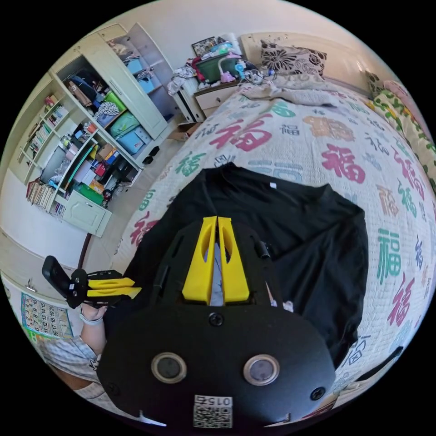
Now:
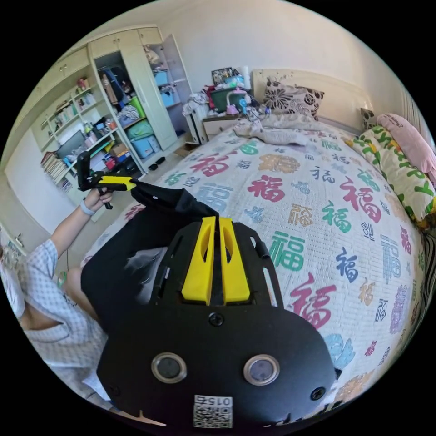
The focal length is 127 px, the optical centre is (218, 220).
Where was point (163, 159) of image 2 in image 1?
[157, 148]
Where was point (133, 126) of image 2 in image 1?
[115, 122]
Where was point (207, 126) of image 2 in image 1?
[201, 100]
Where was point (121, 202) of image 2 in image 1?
[124, 210]
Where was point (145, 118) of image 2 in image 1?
[127, 110]
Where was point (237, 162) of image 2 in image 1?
[280, 128]
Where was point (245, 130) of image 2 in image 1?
[260, 91]
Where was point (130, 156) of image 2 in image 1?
[120, 155]
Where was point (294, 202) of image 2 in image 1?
[377, 183]
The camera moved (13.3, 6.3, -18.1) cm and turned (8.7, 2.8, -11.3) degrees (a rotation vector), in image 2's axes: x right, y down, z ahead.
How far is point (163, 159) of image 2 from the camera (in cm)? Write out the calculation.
Same point in image 1: (157, 148)
Lens distortion: too large to triangulate
Estimated depth ≈ 181.8 cm
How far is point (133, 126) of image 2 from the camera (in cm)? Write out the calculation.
Same point in image 1: (115, 122)
Lens distortion: too large to triangulate
Estimated depth ≈ 131.4 cm
